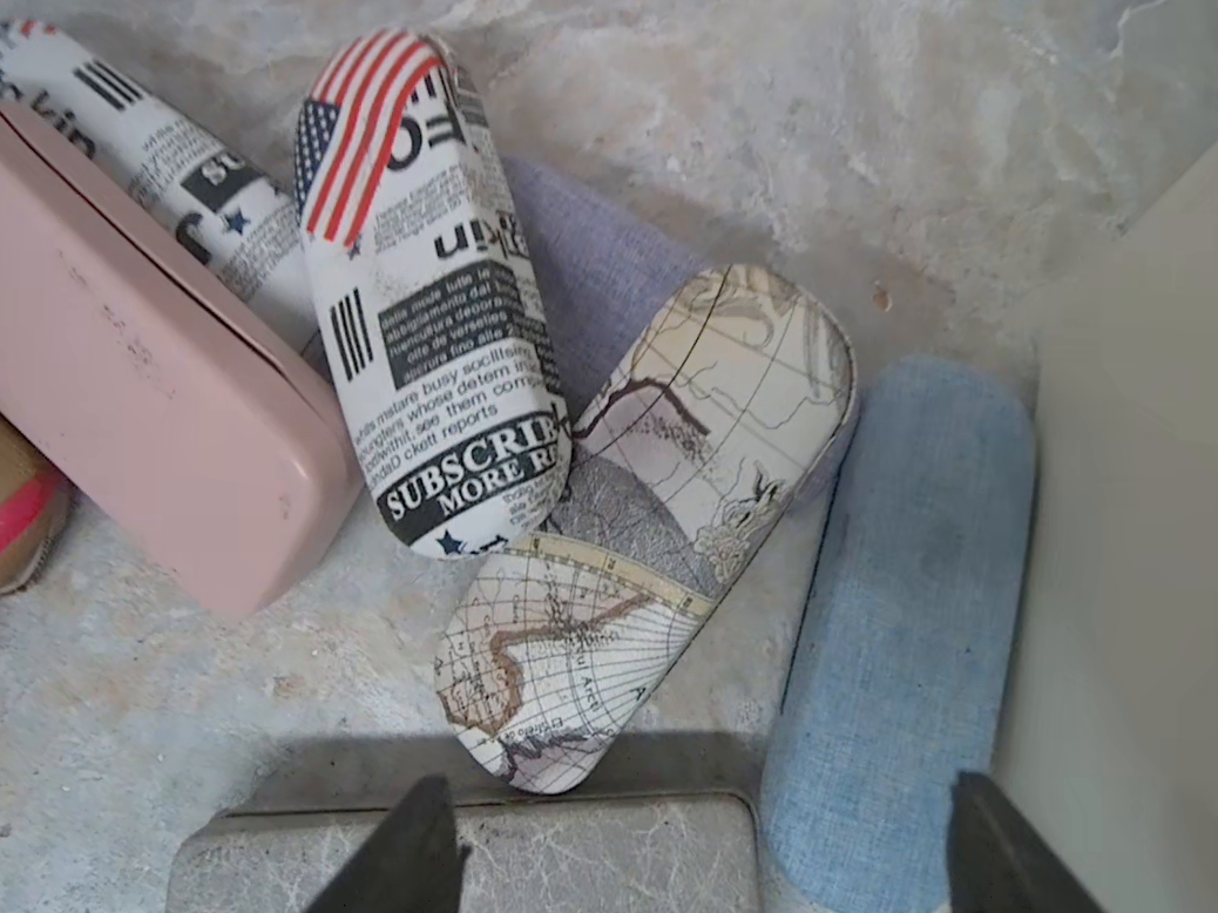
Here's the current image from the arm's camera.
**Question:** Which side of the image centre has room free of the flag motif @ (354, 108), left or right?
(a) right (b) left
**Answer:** a

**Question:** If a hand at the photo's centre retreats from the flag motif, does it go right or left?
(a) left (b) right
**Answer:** b

